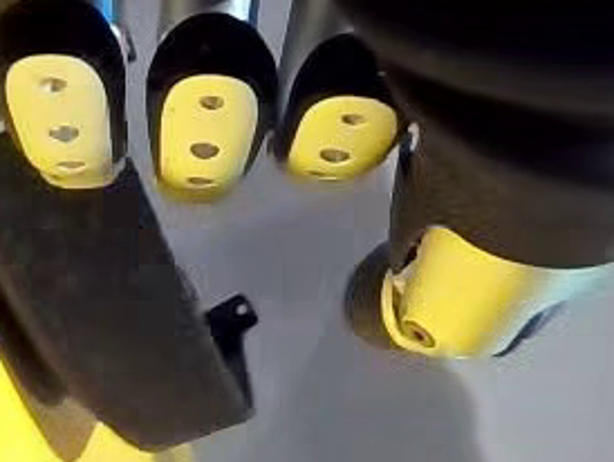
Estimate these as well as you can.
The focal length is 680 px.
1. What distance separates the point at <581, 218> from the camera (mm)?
71 millimeters
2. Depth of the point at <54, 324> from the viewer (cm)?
11.9 centimeters
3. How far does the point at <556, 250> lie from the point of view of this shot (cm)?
7.7 centimeters
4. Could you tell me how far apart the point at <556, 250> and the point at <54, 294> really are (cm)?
9.3 centimeters
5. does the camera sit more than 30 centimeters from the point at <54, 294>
No
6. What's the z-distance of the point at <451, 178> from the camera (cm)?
7.4 centimeters
